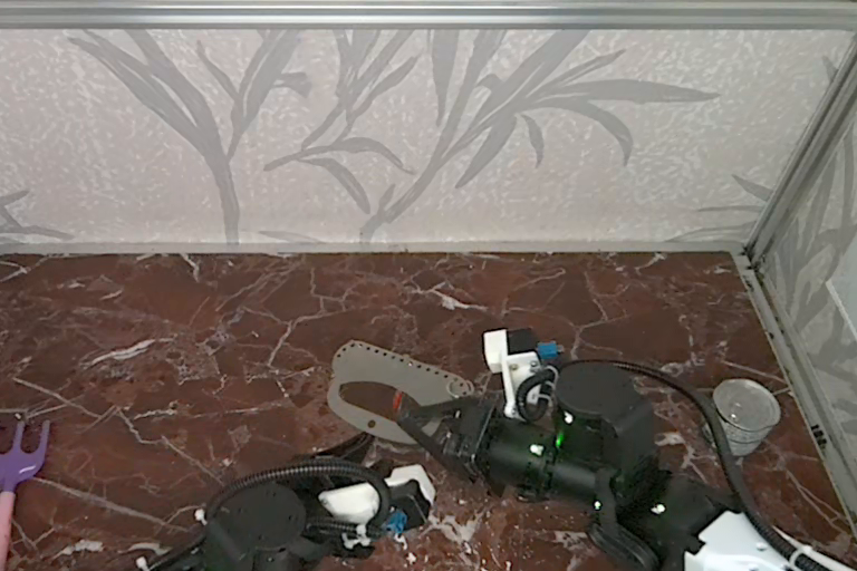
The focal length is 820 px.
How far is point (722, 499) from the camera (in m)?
0.597
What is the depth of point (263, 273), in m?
1.214
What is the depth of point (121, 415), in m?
1.051
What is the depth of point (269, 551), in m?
0.595
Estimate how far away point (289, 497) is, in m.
0.623
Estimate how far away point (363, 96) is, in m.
1.085
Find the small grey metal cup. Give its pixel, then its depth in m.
(744, 405), 0.992 m
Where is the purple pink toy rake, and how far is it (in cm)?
(19, 463), 99.4 cm
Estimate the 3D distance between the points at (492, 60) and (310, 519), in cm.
65.2
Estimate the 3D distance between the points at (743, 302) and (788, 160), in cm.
20.9
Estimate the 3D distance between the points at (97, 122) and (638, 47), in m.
0.709
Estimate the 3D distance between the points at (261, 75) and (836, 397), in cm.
88.4
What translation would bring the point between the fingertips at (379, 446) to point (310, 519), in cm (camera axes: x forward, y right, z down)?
-9.7, -6.4, 4.6
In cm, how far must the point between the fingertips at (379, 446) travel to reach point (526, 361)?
16.1
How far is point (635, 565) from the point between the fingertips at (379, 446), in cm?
26.7
